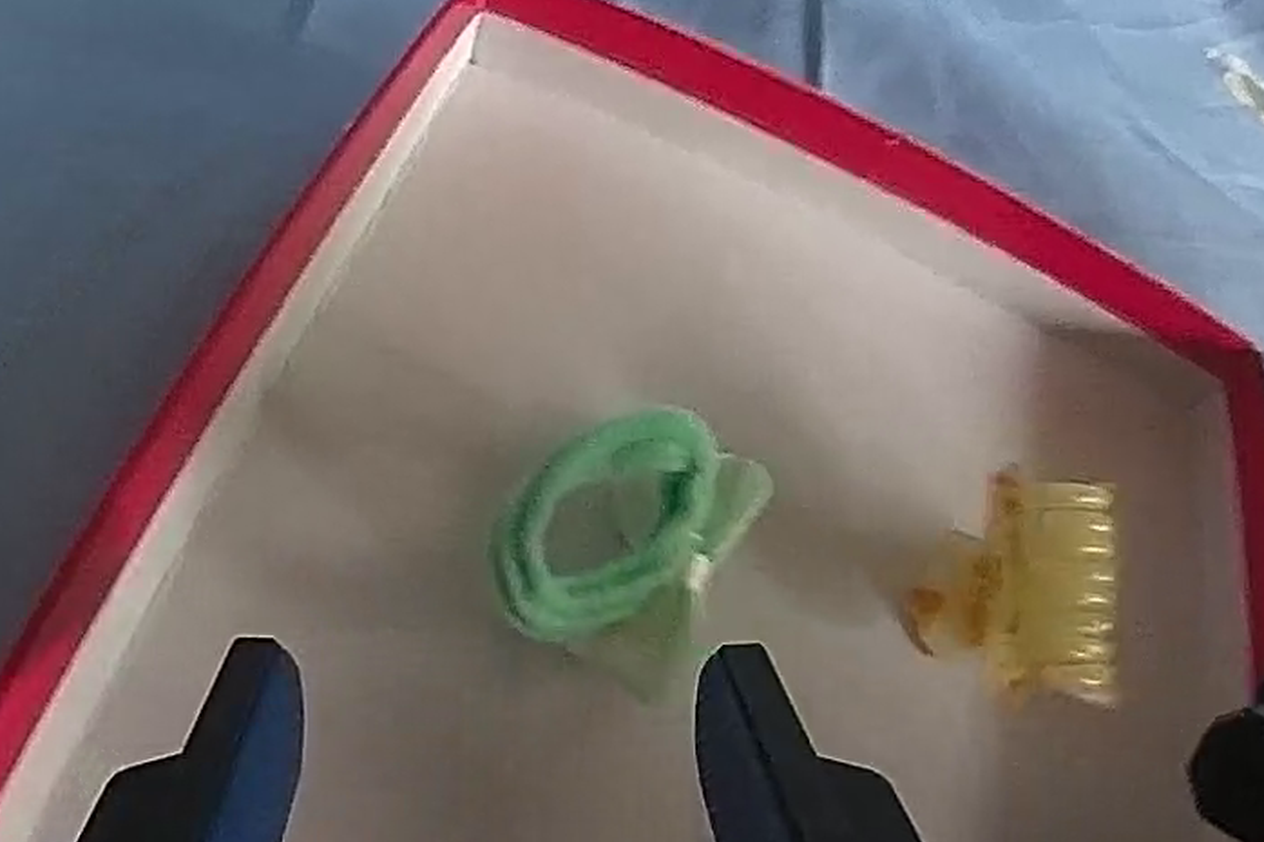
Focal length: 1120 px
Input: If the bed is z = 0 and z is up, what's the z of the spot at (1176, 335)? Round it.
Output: 0.00 metres.
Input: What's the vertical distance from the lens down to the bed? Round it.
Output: 0.16 metres.
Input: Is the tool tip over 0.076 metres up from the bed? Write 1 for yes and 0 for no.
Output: 0.
